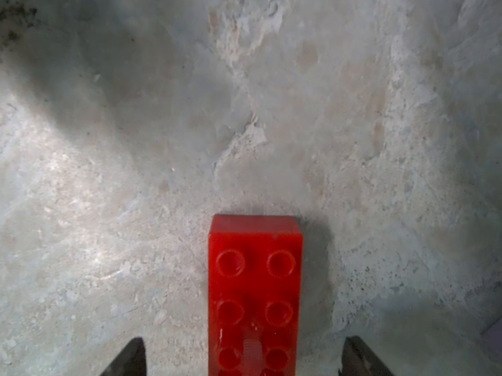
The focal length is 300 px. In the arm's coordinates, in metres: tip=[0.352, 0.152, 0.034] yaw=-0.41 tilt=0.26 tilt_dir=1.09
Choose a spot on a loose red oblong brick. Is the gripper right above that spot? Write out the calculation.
Loose red oblong brick: pixel (253, 301)
Spot straight below the gripper: (239, 331)
Error right in the picture ≈ 0.005 m
Error up in the picture ≈ 0.010 m
Picture right, in the arm's axes = (cos(yaw), sin(yaw)) = (cos(-0.41), sin(-0.41)) = (0.917, -0.399)
Picture up, in the arm's axes = (-sin(yaw), cos(yaw)) = (0.399, 0.917)
Move = error right × picture right + error up × picture up = 0.005 × (0.917, -0.399) + 0.010 × (0.399, 0.917) = (0.009, 0.007) m
Target = tip + move = (0.352, 0.152) + (0.009, 0.007) = (0.361, 0.159) m
Distance to move = √(0.009² + 0.007²) = 0.011 m
Lined up (within 0.02 m)? 0.011 < 0.02, so yes
